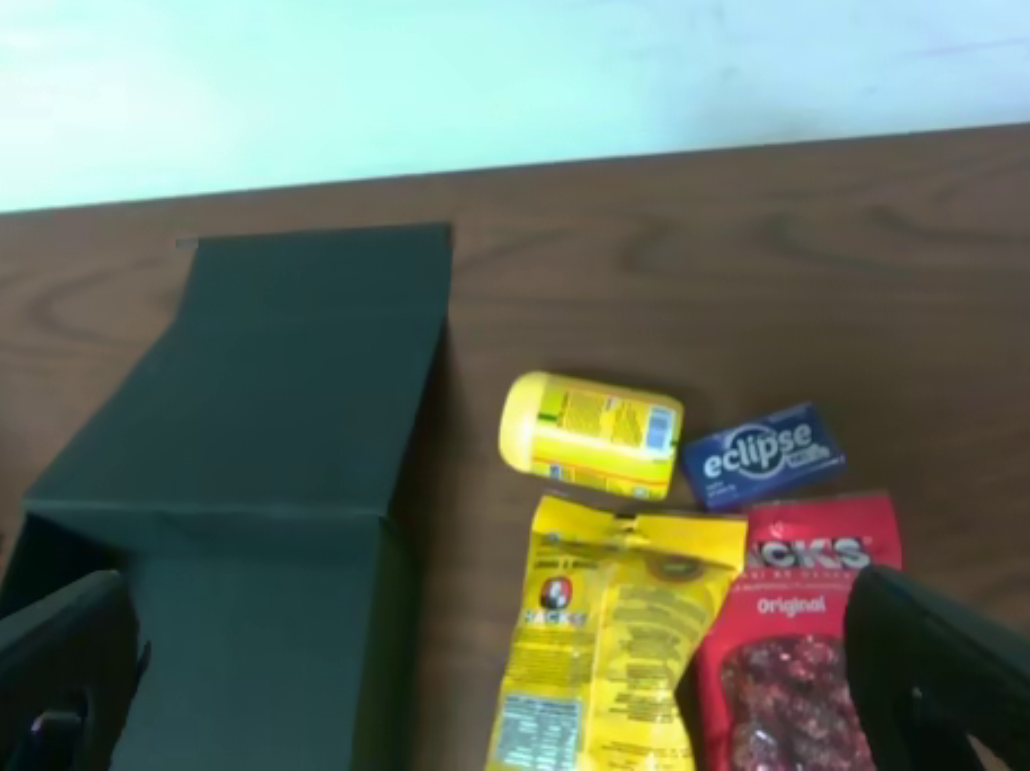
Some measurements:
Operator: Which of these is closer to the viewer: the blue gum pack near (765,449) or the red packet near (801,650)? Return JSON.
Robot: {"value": "red packet"}
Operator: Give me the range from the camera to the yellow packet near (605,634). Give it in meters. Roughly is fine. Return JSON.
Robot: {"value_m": 0.34}
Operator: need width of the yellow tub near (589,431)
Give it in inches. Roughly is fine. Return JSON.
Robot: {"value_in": 2}
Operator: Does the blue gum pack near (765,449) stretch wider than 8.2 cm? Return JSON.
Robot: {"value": false}
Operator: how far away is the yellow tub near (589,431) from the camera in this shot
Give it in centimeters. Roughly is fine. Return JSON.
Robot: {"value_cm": 38}
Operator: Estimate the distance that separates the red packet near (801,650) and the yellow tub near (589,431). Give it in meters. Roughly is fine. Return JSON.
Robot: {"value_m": 0.14}
